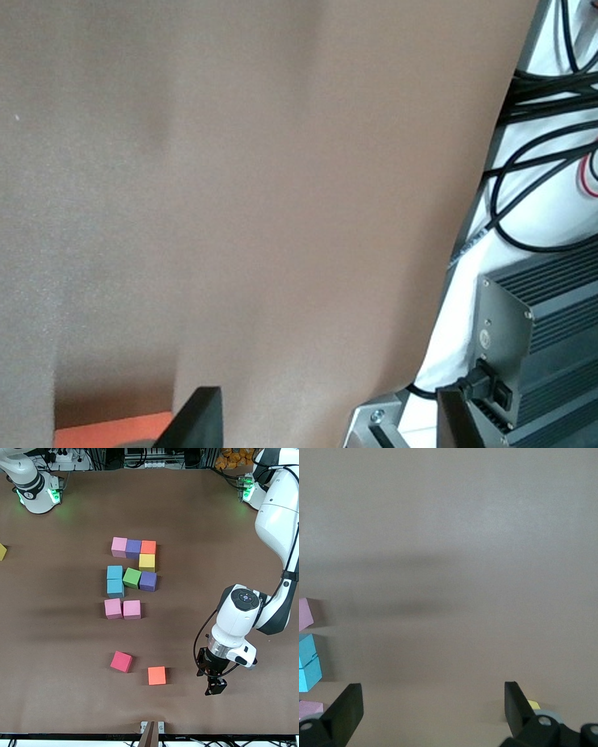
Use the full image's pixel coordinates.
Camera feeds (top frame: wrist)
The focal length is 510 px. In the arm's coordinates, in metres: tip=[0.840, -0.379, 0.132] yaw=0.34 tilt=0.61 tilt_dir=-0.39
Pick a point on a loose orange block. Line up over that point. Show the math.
Loose orange block: at (86, 444)
Going straight down, the gripper lands at: (221, 247)
Gap right in the image ≈ -0.089 m
Gap up in the image ≈ -0.089 m
Image right, in the arm's axes = (cos(yaw), sin(yaw)) = (cos(0.34), sin(0.34)) = (0.943, 0.333)
Image up, in the arm's axes = (-sin(yaw), cos(yaw)) = (-0.333, 0.943)
Move = gap right * image right + gap up * image up = -0.089 * (0.943, 0.333) + (-0.089) * (-0.333, 0.943) = (-0.054, -0.114) m
Goal = tip + move = (0.840, -0.379) + (-0.054, -0.114) = (0.786, -0.493) m
Distance to move = sqrt((-0.054)^2 + (-0.114)^2) = 0.126 m
Lined up to begin with (within 0.02 m)? 0.126 >= 0.02, so no
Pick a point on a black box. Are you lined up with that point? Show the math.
Black box: at (594, 334)
Going straight down, the gripper lands at: (221, 247)
Gap right in the image ≈ 0.269 m
Gap up in the image ≈ -0.132 m
Image right, in the arm's axes = (cos(yaw), sin(yaw)) = (cos(0.34), sin(0.34)) = (0.943, 0.333)
Image up, in the arm's axes = (-sin(yaw), cos(yaw)) = (-0.333, 0.943)
Move = gap right * image right + gap up * image up = 0.269 * (0.943, 0.333) + (-0.132) * (-0.333, 0.943) = (0.298, -0.035) m
Goal = tip + move = (0.840, -0.379) + (0.298, -0.035) = (1.138, -0.414) m
Distance to move = sqrt(0.298^2 + (-0.035)^2) = 0.300 m
Lined up (within 0.02 m)? 0.300 >= 0.02, so no
